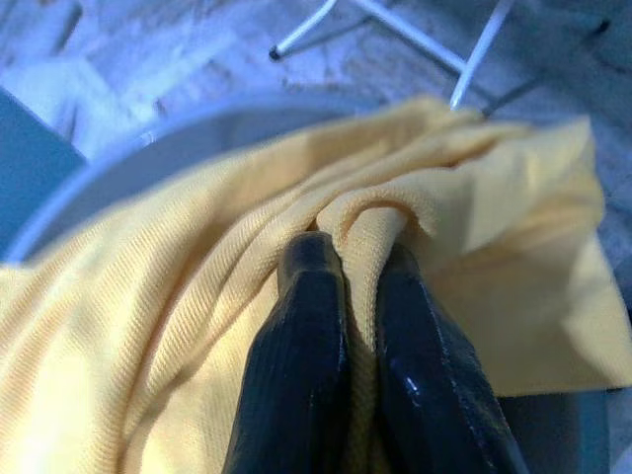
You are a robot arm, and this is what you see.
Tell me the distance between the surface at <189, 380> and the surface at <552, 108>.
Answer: 103.8 cm.
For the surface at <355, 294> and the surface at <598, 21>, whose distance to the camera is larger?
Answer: The surface at <598, 21>.
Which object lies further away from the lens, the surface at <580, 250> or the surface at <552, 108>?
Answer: The surface at <552, 108>.
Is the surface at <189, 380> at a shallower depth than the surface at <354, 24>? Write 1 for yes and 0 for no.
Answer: 1
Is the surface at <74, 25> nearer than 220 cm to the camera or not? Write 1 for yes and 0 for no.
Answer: 1
